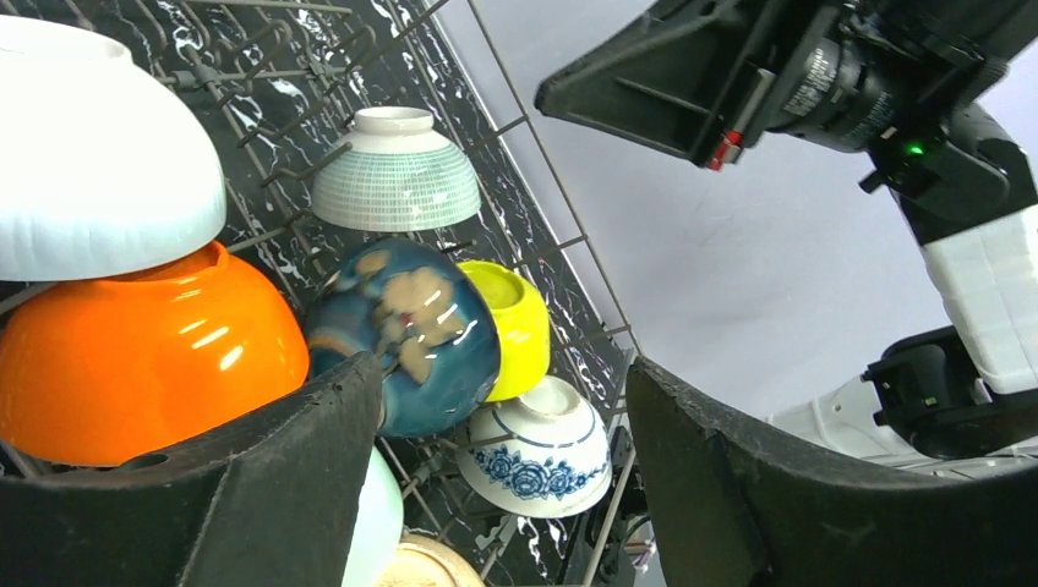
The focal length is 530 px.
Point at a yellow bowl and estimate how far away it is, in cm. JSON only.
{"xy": [509, 294], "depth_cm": 35.8}
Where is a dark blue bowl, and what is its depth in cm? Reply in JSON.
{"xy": [398, 308], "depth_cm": 26.8}
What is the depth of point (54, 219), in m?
0.17
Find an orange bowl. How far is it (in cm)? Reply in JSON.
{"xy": [149, 354], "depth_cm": 18.7}
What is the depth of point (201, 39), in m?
0.39
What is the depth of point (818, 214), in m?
0.72
